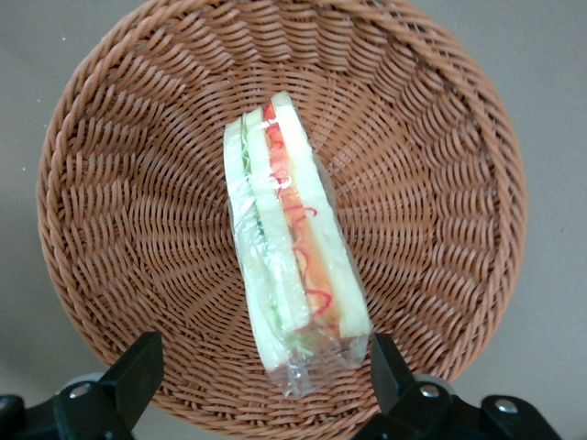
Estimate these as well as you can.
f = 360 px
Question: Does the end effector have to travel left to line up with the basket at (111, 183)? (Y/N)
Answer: Y.

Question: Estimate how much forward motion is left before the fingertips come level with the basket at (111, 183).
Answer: Around 3.8 inches.

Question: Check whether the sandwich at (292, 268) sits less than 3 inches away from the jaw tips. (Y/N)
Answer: Y.

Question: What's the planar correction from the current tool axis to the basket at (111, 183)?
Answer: Left by 4.6 inches, up by 2.6 inches.

